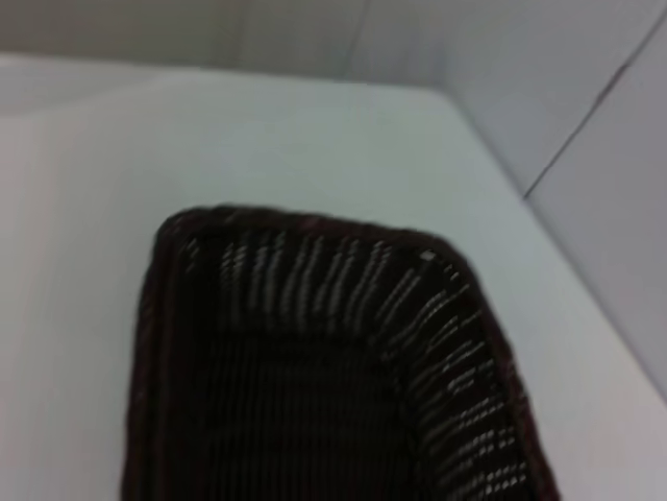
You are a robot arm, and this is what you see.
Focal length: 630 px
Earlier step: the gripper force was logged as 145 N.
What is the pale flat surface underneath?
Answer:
The pale surface is under the dark woven basket.
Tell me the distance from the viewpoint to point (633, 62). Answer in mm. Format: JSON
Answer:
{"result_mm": 508}
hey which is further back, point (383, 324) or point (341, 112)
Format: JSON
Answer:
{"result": "point (341, 112)"}
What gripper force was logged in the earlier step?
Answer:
145 N
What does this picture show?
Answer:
It shows a dark woven basket, seemingly empty, on a pale surface.
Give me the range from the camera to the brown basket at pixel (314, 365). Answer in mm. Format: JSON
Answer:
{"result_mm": 403}
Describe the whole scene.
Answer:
A dark woven basket with an open top stands on a plain, pale surface. Light shows through gaps in its weave, and greyish panels rise behind and to the right. The image is dim and somewhat blurry.
